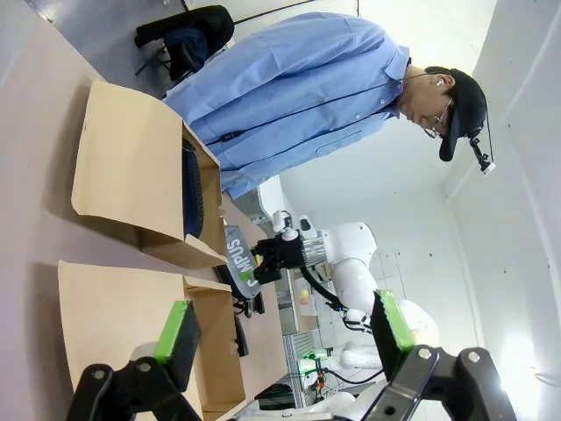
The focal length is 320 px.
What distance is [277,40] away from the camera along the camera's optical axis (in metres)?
0.609

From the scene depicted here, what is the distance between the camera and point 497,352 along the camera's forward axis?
2759 mm

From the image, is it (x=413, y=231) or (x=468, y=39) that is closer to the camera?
(x=468, y=39)

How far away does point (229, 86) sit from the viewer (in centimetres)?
63.9

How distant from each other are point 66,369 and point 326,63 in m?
0.742

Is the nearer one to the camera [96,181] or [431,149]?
[96,181]

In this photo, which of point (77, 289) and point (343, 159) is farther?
point (343, 159)

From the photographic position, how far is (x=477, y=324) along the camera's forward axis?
3.216m

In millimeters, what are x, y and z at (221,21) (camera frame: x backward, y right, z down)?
(-1856, -399, -1311)

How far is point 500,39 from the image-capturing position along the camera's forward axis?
84.45 inches

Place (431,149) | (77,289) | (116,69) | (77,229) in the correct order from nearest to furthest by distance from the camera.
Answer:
(77,289) → (77,229) → (116,69) → (431,149)

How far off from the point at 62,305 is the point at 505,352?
3.790 metres

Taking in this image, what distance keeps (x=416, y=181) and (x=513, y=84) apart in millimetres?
1961

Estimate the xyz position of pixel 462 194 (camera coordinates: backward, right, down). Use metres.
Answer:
(-3.625, 2.339, -0.268)

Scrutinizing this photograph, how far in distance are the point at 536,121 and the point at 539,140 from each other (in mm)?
168

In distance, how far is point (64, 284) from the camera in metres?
0.272

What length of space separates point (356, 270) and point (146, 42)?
2.096 m

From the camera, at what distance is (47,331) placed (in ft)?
0.878

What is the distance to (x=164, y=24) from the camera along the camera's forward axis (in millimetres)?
1808

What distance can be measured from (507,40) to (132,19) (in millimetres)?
3211

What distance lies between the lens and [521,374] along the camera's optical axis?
2052mm

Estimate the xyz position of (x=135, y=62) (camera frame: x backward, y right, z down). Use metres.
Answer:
(-1.915, -1.026, -1.079)

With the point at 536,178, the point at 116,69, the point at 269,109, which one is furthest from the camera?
the point at 536,178
